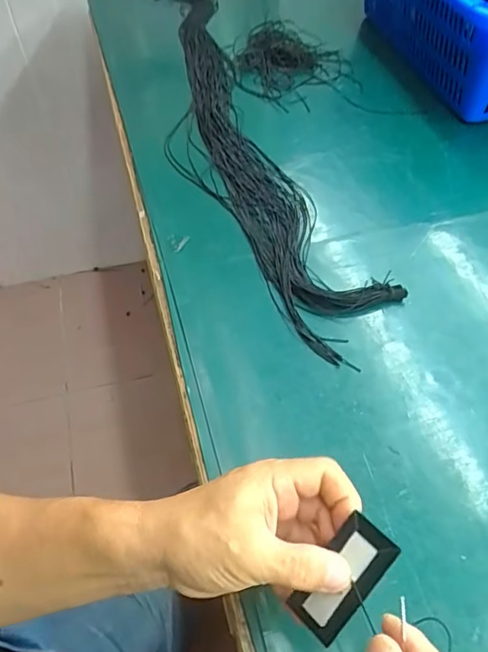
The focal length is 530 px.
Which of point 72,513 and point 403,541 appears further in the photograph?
point 403,541

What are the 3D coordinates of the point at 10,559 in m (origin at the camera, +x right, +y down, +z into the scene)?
(-0.146, 0.146, 0.328)

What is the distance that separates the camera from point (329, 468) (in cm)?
32.2

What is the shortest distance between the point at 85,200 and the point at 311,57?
0.857m

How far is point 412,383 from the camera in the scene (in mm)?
463

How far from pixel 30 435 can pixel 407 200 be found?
112.7cm

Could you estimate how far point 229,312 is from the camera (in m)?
0.512

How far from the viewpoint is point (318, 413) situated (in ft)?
1.460

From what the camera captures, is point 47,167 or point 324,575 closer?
point 324,575

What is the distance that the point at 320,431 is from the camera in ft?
1.425

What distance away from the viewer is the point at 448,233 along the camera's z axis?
0.581 meters

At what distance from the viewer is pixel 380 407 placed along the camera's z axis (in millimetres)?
449

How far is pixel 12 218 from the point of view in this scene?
1437mm

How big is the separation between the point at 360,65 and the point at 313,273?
0.478 m

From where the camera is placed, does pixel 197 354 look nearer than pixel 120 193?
Yes

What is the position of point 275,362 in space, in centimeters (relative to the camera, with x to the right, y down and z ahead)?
(2.9, 3.4, 47.6)

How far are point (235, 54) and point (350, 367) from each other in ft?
1.953

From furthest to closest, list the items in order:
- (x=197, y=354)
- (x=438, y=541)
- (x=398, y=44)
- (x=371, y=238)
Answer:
(x=398, y=44), (x=371, y=238), (x=197, y=354), (x=438, y=541)

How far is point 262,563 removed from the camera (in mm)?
287

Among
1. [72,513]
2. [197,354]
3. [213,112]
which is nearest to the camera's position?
[72,513]

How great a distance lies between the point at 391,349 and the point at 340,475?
0.193m

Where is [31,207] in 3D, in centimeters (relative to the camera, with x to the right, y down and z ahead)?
(-58.7, -32.6, 145.9)

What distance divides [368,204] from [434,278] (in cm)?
12.7
